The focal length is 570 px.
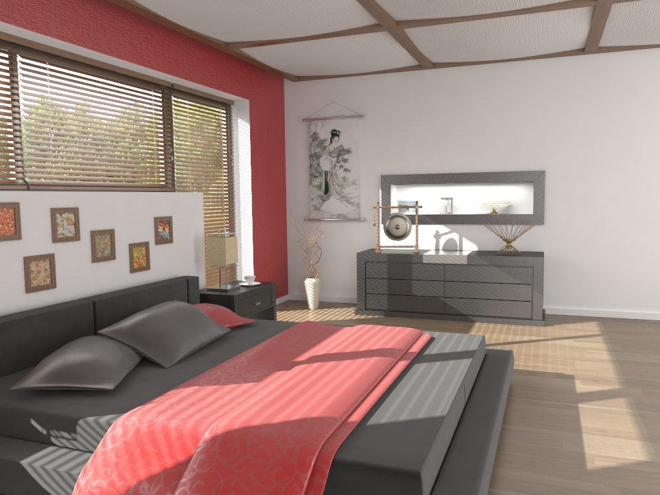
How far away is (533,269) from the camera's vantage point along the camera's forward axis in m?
4.98

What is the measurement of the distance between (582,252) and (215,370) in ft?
13.1

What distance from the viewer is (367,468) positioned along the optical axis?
5.86ft

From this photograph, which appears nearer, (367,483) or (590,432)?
(367,483)

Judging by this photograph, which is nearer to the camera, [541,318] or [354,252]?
[541,318]

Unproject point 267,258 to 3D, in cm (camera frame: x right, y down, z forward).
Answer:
(-66, 12, 597)

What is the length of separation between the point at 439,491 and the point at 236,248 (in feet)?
10.0

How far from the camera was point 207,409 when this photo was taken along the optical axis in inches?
86.4

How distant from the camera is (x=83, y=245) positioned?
348 cm

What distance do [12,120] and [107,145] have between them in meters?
0.82

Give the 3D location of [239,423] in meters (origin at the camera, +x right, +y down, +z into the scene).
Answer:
(-0.32, 0.61, 2.00)

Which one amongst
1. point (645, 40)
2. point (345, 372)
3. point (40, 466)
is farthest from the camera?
point (645, 40)

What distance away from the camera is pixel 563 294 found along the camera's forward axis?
543 cm

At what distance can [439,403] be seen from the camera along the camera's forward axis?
230cm

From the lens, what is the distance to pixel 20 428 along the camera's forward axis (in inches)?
91.0

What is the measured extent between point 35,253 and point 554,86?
456 centimetres

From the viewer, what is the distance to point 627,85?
509cm

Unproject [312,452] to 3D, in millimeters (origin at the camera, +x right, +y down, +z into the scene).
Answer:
(-55, 658, 1831)

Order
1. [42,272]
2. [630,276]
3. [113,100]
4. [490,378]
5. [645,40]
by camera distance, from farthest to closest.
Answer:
[630,276] > [645,40] > [113,100] > [42,272] > [490,378]

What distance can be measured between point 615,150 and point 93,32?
440 centimetres

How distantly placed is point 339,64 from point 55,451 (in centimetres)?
392

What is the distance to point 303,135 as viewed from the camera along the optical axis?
624 cm

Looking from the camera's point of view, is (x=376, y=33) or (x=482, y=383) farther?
(x=376, y=33)
